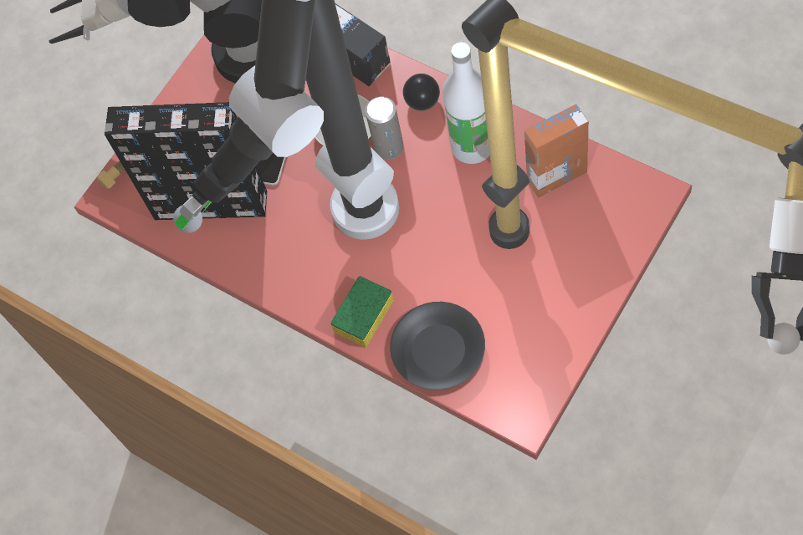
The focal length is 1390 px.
Which is the closer of the two, the can at pixel (384,127) or the ball at pixel (784,338)?
=> The ball
how far away is the point at (345,22) from the camera in this shot
Give it in centimetres. Roughly is fine. Don't use digits.
=> Two hundred fifty centimetres
how far past the box at pixel (556,150) is the point at (734,531), depth-wise
Give it in centimetres. Roughly is fine. Don't use digits.
=> Sixty-nine centimetres
What's the camera depth reading for the point at (228,53)? Give it in centimetres. Roughly is fine. Don't use digits.
=> Two hundred fifty-six centimetres
In this picture, how far from the camera is the point at (447,68)? Give it in centimetres. Roughly is fine. Don't use digits.
=> Three hundred fifty-six centimetres
Does the point at (355,311) lie farther from the camera than the point at (151,48)? (yes/no)
=> No
how far away is the point at (284,91) from the camera in this shot
Give it in centimetres. Roughly is fine. Don't use digits.
=> One hundred eighty-six centimetres
What's the as-the-crow-flies distance from the ball at pixel (784,338) to the can at pixel (384,127)? Give it in centimetres. Roughly is fine. Don't use digits.
=> Eighty-two centimetres
